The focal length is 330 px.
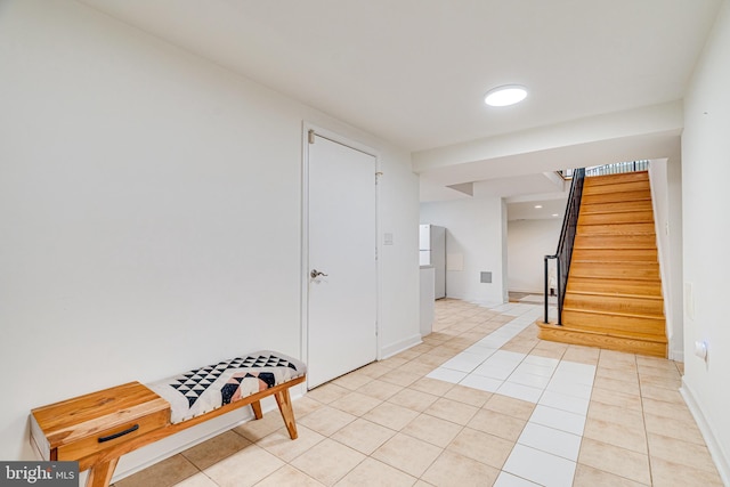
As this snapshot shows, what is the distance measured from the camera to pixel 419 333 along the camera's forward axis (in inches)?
165

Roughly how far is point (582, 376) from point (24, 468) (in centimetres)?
379

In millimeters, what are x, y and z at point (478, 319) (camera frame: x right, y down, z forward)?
(1885, 1270, 5555)

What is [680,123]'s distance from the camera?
2.57m

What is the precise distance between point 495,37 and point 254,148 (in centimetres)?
166

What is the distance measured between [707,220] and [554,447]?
5.22 feet

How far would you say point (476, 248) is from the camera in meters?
7.57

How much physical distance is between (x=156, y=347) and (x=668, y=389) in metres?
3.79

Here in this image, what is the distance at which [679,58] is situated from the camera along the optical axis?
6.75 feet

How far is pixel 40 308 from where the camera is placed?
1.49m

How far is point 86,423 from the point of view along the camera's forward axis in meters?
1.33

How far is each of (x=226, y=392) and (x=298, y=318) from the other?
0.97m

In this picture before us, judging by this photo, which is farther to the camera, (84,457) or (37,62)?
(37,62)

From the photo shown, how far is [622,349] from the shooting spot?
3799mm

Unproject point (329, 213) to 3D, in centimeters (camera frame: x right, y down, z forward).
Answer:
(-31, -26, 292)

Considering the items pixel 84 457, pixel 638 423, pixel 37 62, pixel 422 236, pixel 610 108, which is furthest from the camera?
pixel 422 236

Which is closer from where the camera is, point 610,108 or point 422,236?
point 610,108

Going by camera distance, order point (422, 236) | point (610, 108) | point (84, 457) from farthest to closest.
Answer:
point (422, 236)
point (610, 108)
point (84, 457)

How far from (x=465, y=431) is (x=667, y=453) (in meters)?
1.09

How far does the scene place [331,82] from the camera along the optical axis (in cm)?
240

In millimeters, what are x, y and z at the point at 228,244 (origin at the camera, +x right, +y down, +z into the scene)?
(-896, 7, 2197)

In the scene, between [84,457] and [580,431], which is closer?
[84,457]

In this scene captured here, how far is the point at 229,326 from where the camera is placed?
220cm
